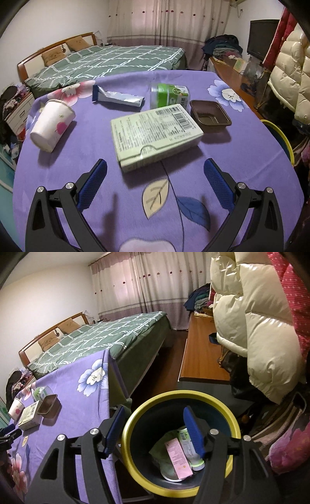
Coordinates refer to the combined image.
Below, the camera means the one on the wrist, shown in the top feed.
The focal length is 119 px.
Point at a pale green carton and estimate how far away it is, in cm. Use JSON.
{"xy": [155, 133], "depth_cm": 15.1}
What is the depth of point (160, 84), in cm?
20.4
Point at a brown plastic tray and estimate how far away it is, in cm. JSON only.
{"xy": [210, 115], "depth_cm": 22.4}
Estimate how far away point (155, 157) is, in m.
0.14
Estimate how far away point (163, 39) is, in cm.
223.4
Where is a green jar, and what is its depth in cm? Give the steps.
Pixel: (169, 96)
Opposite edges: (150, 95), (190, 97)
Span in pixels = sqrt((190 - 150)^2 + (97 - 95)^2) = 40 px
Real span ≈ 7.0 cm
Depth = focal length * real span / span in pixels = 119 * 7.0 / 40 = 20.8 cm
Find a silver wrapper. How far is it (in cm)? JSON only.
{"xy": [118, 98], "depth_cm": 23.1}
